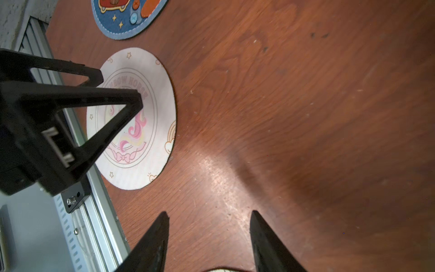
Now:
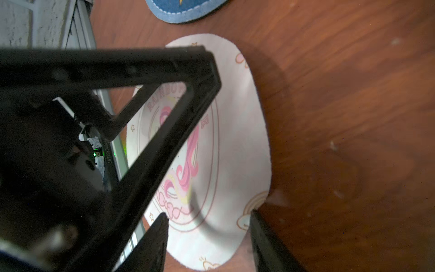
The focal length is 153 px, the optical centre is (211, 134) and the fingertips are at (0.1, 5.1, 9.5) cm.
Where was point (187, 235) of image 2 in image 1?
[140, 164]
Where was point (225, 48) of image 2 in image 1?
[148, 56]
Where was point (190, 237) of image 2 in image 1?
[142, 164]
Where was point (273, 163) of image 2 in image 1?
[175, 106]
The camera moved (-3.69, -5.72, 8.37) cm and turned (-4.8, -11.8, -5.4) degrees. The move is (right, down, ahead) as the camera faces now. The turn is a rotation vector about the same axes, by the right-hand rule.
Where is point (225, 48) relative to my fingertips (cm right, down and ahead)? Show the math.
In image 1: (148, 56)
Lens distortion: small
With the camera's turn undone = (148, 56) rotated by (4.8, 11.8, 5.4) degrees = (188, 40)
Disparity in x = 188 − 225 = -37 px
Pixels from centre = 188 − 211 = -23 px
Depth = (focal length × move right − pixels from centre × move ahead) ÷ disparity = (153 × (-3.69) − (-23) × 8.37) ÷ (-37) = (-564.57 − (-192.51)) ÷ (-37) = -372.06 ÷ (-37) = 10.1 cm
Right of the camera ≈ 1.0 cm
Down from the camera ≈ -5.3 cm
From the fingertips = (right, down, depth) − fingertips = (1.0, -5.3, 10.1) − (0.1, 5.1, 9.5) = (0.9, -10.4, 0.6) cm
If I closed now, would that point be between the fingertips? no
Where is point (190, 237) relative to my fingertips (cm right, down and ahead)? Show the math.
In image 1: (142, 164)
Lens distortion: small
With the camera's turn undone = (142, 164) rotated by (4.8, 11.8, 5.4) degrees = (176, 145)
Disparity in y = 145 − 237 = -92 px
Pixels from centre = 145 − 134 = 11 px
Depth = (focal length × move down − pixels from centre × move ahead) ÷ disparity = (153 × (-5.72) − 11 × 8.37) ÷ (-92) = (-875.16 − 92.07) ÷ (-92) = -967.23 ÷ (-92) = 10.5 cm
Right of the camera ≈ -1.4 cm
Down from the camera ≈ 6.6 cm
From the fingertips = (right, down, depth) − fingertips = (-1.4, 6.6, 10.5) − (0.1, 5.1, 9.5) = (-1.5, 1.5, 1.0) cm
If I closed now, would that point be between the fingertips? no
